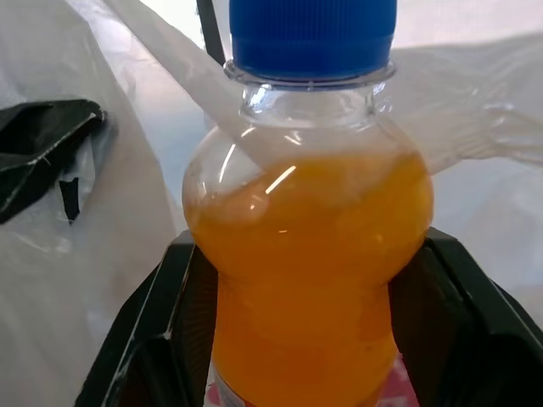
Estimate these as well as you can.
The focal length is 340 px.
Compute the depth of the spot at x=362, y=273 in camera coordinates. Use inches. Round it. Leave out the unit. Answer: 3
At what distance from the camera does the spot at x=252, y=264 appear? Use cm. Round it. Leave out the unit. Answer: 7
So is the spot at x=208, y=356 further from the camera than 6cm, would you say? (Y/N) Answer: Y
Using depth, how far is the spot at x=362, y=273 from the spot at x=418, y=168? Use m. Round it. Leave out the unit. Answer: 0.03
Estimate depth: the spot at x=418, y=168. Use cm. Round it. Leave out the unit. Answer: 7
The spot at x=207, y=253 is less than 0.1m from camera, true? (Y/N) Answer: Y
